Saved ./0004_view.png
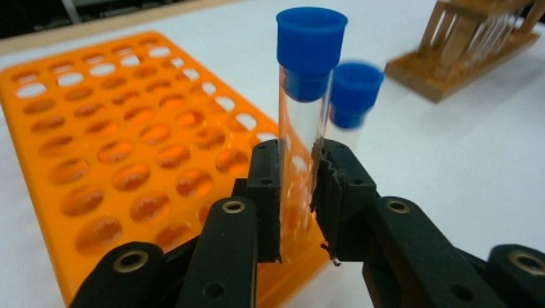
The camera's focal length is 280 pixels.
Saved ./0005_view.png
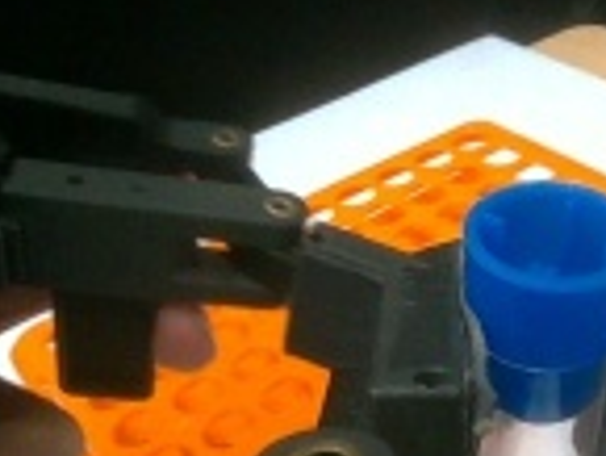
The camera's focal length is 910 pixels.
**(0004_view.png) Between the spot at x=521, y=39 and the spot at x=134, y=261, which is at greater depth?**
I think the spot at x=521, y=39.

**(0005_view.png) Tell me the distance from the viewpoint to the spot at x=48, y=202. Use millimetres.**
Approximately 152 mm.

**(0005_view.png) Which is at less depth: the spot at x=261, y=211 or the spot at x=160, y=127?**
The spot at x=261, y=211.

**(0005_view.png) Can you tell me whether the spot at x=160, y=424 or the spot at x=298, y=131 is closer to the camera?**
The spot at x=160, y=424 is closer to the camera.

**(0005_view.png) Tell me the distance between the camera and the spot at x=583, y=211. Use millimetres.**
Looks like 71 mm.

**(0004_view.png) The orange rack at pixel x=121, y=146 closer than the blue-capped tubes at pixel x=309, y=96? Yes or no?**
No.

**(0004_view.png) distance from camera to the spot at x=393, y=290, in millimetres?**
About 65 mm from the camera.

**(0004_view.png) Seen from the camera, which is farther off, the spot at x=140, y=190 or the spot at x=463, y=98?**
The spot at x=463, y=98, it's more distant.

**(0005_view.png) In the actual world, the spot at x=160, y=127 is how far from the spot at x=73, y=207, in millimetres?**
approx 30 mm

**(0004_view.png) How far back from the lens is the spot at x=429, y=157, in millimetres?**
Its depth is about 224 mm.

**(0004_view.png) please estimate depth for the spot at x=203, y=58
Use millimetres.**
It's roughly 317 mm from the lens.

